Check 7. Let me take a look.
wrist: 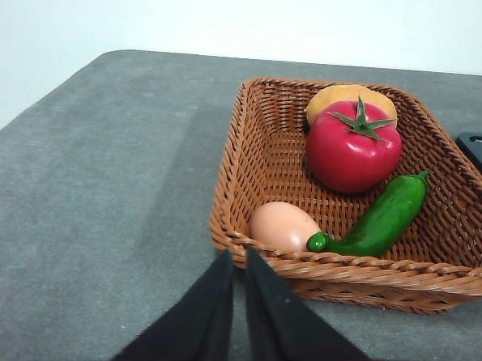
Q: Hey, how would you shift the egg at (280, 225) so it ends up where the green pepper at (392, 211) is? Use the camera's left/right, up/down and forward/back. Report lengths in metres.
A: 0.087 right, 0.006 up, 0.029 forward
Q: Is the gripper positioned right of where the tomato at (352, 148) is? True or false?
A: false
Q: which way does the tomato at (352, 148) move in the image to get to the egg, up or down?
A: down
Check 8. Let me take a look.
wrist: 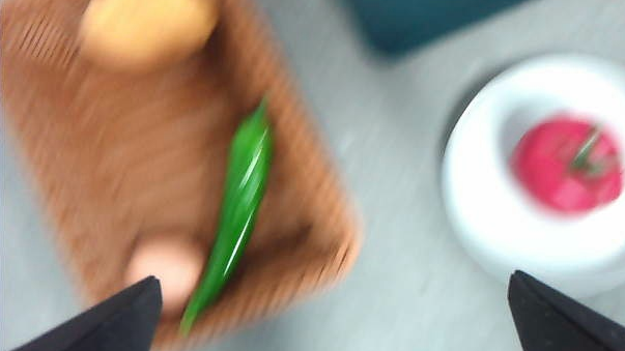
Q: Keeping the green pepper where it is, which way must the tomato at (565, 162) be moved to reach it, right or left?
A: left
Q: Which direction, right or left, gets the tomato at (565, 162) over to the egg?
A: left
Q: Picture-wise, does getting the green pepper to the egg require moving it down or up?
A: down
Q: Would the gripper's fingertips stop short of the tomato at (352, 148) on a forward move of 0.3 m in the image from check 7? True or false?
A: false
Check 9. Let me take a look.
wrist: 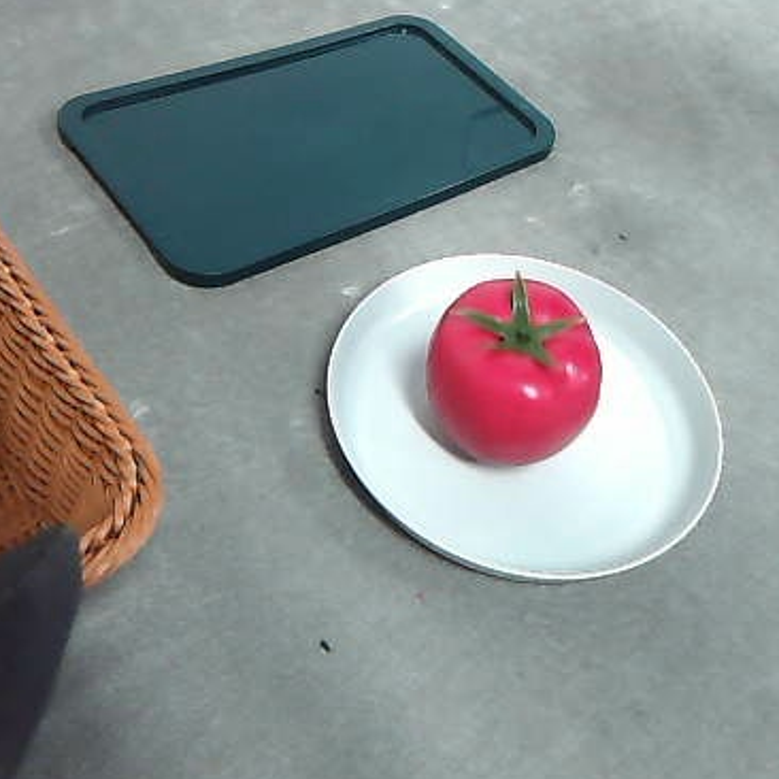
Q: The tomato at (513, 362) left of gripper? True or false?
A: false
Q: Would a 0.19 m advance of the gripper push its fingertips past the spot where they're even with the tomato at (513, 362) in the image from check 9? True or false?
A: false
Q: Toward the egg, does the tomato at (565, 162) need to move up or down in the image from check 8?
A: down
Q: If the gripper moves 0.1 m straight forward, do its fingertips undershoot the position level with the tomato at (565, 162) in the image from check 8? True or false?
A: true
